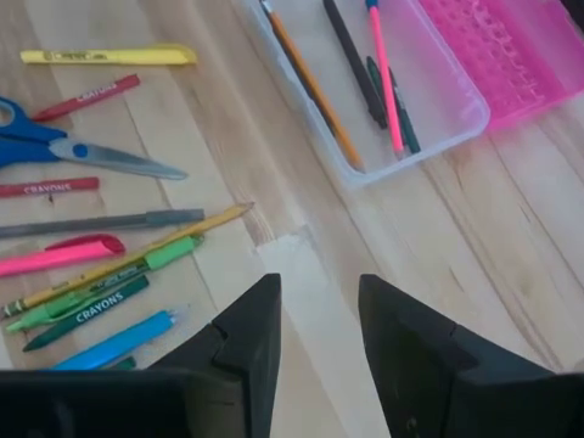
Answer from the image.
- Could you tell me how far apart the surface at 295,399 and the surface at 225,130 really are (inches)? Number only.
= 8.3
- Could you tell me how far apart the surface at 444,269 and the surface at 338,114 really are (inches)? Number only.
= 6.0
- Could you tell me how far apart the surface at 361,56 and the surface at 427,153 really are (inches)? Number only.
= 4.5
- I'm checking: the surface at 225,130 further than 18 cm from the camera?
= Yes.
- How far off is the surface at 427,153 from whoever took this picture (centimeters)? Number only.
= 31.3
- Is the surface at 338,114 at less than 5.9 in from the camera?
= No.
